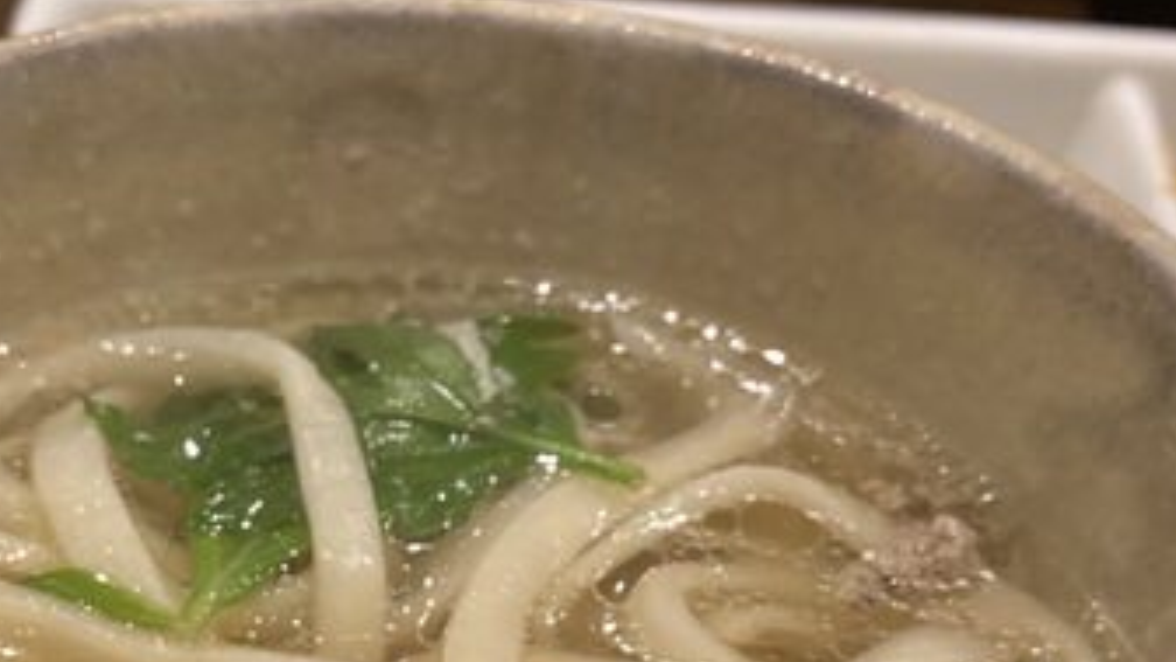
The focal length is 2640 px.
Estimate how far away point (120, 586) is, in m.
0.168
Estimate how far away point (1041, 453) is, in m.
0.168
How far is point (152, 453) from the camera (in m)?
0.177
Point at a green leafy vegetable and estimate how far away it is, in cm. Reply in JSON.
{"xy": [400, 450], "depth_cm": 17.9}
